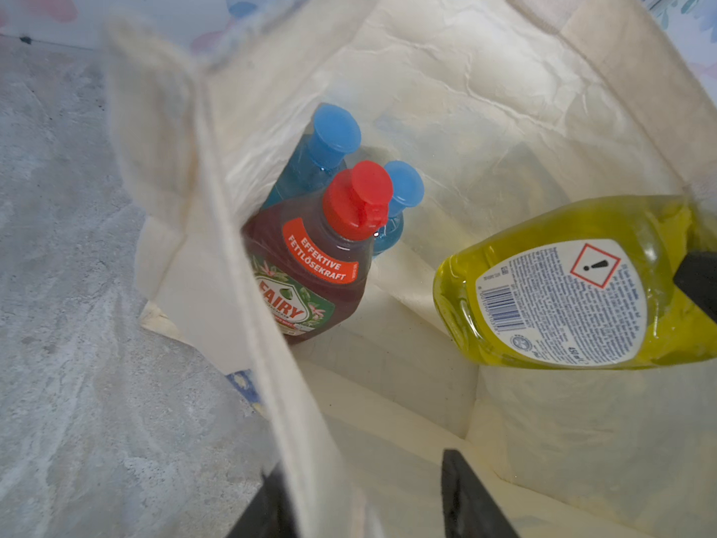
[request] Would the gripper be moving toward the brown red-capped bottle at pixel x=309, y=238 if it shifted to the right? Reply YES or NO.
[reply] NO
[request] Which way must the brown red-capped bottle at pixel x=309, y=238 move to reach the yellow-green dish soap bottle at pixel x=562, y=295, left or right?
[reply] right
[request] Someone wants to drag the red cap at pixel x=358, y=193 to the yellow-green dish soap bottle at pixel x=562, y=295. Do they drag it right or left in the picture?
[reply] right
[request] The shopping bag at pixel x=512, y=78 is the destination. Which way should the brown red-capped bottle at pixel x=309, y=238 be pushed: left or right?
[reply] right
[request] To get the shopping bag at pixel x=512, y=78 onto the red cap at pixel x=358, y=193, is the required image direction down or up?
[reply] down
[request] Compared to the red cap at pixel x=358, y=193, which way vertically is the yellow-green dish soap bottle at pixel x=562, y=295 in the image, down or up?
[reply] down
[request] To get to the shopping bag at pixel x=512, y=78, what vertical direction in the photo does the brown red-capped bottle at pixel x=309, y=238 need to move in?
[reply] up
